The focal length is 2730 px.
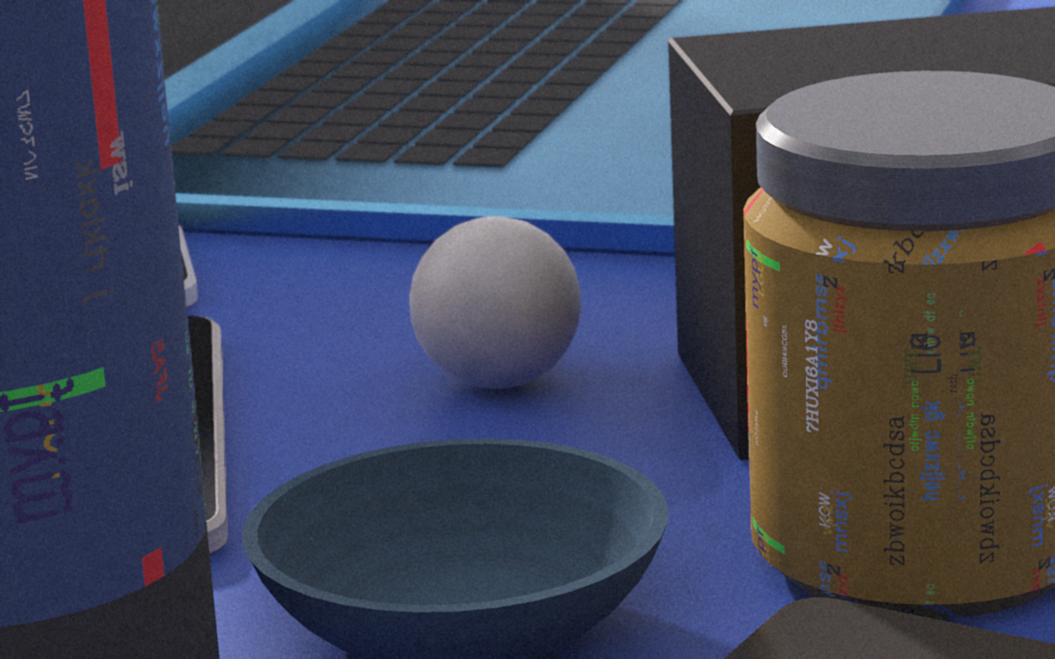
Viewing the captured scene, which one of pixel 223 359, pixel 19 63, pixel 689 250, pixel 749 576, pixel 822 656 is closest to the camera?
pixel 19 63

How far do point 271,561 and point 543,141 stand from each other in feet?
1.066

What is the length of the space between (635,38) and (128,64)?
0.514m

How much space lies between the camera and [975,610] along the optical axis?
543 millimetres

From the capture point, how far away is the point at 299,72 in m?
0.938

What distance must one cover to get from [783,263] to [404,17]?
496 millimetres

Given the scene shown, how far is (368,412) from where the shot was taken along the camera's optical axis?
0.668 metres

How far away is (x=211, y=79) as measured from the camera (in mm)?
934

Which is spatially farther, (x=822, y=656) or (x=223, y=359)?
(x=223, y=359)

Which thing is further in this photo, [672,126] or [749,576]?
[672,126]

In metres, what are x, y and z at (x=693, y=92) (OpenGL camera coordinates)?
(0.039, 0.055, -0.639)

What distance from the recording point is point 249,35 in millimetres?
968

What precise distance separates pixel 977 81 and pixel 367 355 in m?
0.206

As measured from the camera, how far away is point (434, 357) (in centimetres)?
66.7

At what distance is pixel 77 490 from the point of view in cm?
46.8

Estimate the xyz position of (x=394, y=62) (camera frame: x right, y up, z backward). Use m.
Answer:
(-0.046, 0.092, -0.944)

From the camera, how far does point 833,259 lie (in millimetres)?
521
